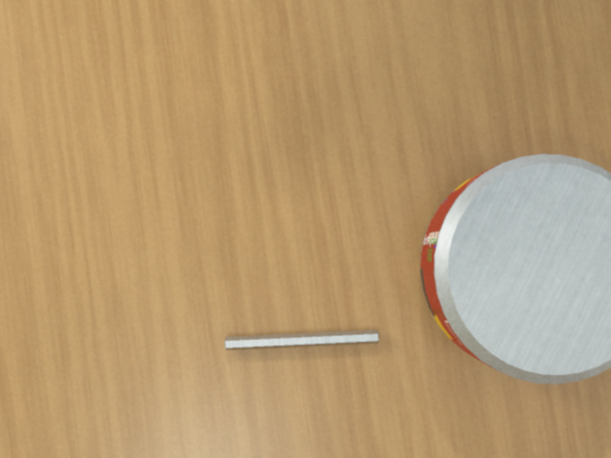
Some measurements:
What depth would a depth sensor at the camera report for the can at <543, 268>?
[1] 6 inches [2] 9 inches
-> [2]
Looking at this photo, what's the depth of pixel <412, 165>?
[1] 6 inches [2] 3 inches [3] 10 inches
-> [3]
What's the distance from my viewpoint to pixel <100, 74>?
[1] 2 inches [2] 6 inches [3] 10 inches [4] 3 inches
-> [3]
